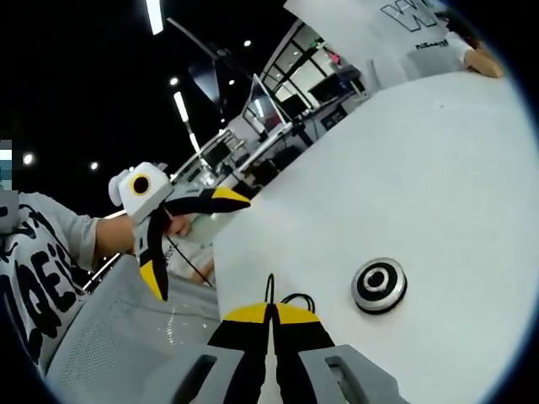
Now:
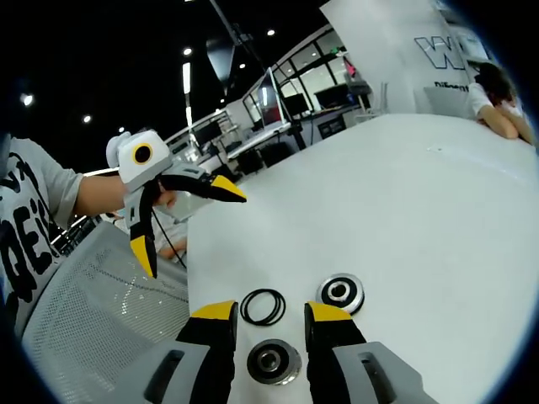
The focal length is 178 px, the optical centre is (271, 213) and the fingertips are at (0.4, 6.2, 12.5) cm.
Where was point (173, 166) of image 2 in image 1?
[175, 191]
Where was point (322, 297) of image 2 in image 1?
[358, 290]
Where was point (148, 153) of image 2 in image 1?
[146, 183]
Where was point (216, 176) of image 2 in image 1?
[216, 188]
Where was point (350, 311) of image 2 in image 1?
[393, 301]
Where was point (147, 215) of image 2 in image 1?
[157, 242]
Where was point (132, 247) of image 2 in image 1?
[142, 273]
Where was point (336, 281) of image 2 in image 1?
[372, 268]
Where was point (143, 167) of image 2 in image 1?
[145, 198]
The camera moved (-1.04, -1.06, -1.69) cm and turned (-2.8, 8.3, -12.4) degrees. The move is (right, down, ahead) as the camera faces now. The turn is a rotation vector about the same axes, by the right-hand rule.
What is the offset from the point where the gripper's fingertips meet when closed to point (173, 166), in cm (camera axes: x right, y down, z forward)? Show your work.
In image 1: (175, 191)
Lens distortion: too large to triangulate
Depth by eye: about 21.5 cm
Right of the camera: about -13.5 cm
Down from the camera: about -6.5 cm
Offset = (right, down, depth) - fingertips = (-13.5, -6.5, 21.5) - (0.4, 6.2, 12.5) = (-13.9, -12.7, 9.0) cm
Would the fingertips close on that exact spot? no
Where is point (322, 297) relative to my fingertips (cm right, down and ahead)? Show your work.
In image 1: (358, 290)
Lens distortion: too large to triangulate
Depth by eye: about 13.5 cm
Right of the camera: about 4.3 cm
Down from the camera: about 7.2 cm
Offset = (right, down, depth) - fingertips = (4.3, 7.2, 13.5) - (0.4, 6.2, 12.5) = (3.9, 1.0, 1.0) cm
Would the fingertips close on that exact spot? maybe
